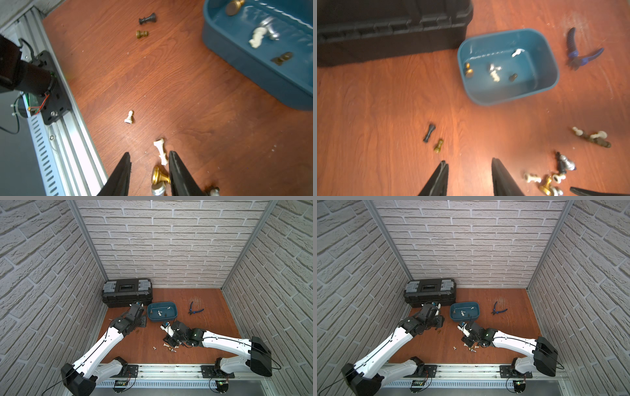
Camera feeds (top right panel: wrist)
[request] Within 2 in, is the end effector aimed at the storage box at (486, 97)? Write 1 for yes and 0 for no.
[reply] 0
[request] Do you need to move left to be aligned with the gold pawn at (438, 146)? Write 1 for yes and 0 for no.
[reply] 1
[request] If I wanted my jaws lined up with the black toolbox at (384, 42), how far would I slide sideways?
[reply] left: 7.8 in
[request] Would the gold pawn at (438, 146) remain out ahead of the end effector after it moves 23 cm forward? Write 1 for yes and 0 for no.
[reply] 0
